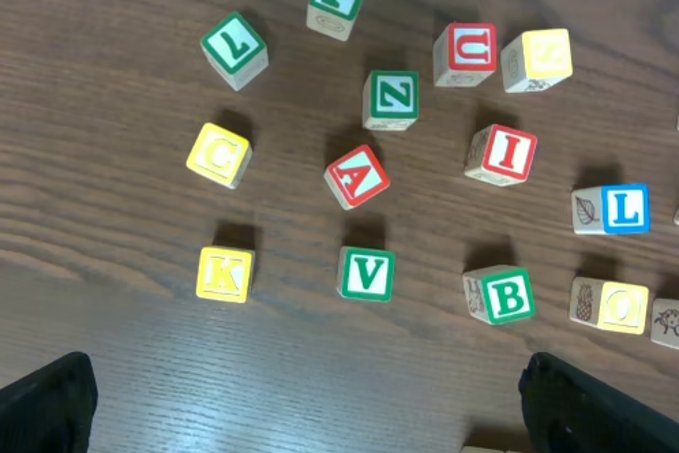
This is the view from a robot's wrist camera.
Relative position in the image: is the red-faced cube at (x=357, y=179) right or left of the wooden block at (x=221, y=154)?
A: right
B: left
A: right
Would you say the red-faced cube at (x=357, y=179) is wider than 0.7 in?
A: Yes
B: No
A: Yes
